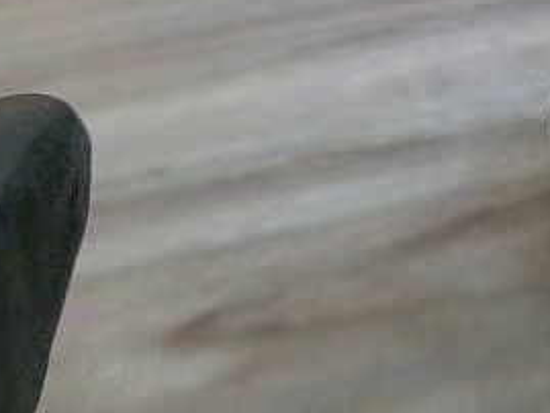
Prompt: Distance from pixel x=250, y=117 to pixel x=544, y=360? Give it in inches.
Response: Roughly 6 in

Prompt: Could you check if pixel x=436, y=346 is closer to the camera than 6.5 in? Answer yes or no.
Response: No

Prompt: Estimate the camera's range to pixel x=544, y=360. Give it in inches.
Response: Roughly 8 in

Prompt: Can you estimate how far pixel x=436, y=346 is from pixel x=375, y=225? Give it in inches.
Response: Roughly 2 in

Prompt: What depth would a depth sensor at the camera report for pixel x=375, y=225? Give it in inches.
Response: Roughly 10 in

